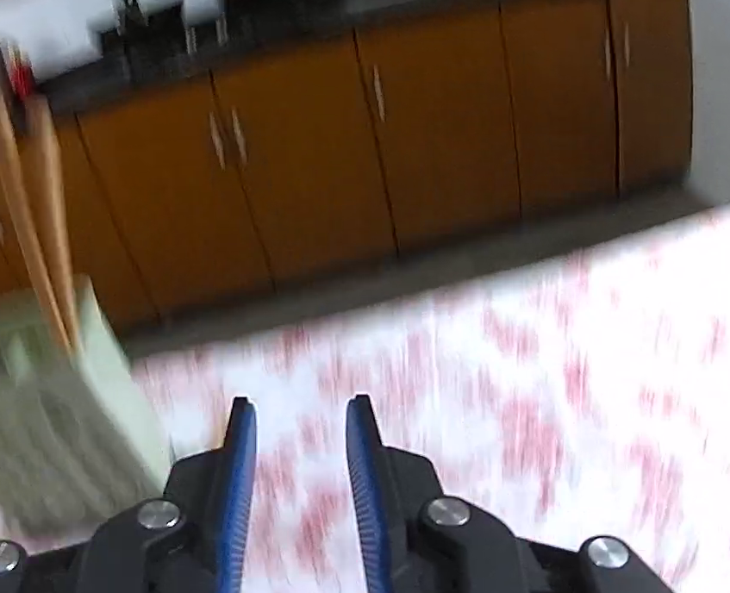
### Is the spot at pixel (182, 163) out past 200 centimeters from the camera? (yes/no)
no

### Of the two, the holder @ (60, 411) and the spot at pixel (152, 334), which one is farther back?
the spot at pixel (152, 334)

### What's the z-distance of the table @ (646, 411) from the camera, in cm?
29.2 centimeters

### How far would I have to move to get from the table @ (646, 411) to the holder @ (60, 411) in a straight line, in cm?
32.9 centimeters

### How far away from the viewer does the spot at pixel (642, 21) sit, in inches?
50.1 inches

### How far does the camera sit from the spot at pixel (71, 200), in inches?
48.4 inches

